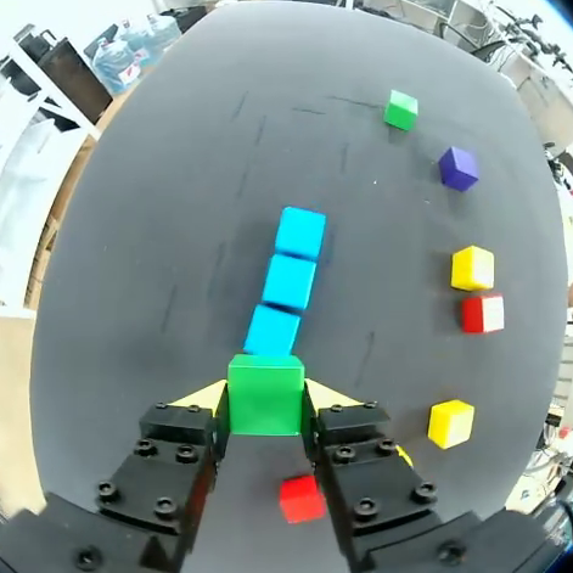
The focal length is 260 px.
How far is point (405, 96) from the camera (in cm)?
18.2
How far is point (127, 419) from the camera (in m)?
0.19
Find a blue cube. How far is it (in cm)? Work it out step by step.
Pixel: (299, 231)
Opposite edges: (278, 227), (322, 238)
Size in pixels = sqrt((322 - 278)**2 + (238 - 227)**2) = 45 px
Physical size ~ 3.1 cm
Distance = focal length * physical size / size in pixels = 260 * 3.1 / 45 = 17.9 cm
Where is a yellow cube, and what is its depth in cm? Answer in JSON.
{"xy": [451, 417], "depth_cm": 14.2}
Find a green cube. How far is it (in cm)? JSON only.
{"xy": [400, 113], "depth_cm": 18.8}
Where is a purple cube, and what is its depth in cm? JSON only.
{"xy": [456, 164], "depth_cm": 16.8}
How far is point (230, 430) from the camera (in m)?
0.10
